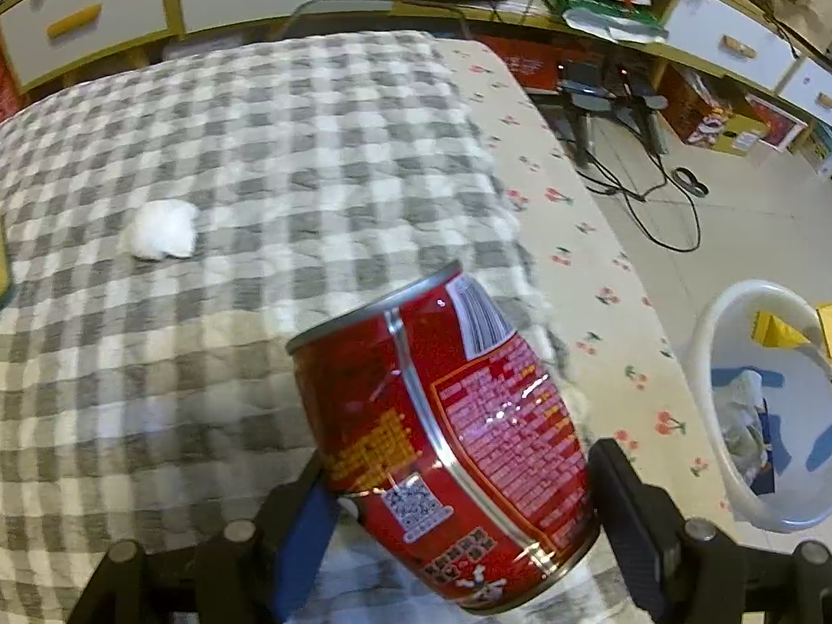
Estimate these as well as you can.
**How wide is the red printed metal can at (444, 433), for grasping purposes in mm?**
54

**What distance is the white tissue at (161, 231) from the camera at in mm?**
164

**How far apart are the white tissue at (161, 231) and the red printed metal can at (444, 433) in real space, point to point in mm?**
178

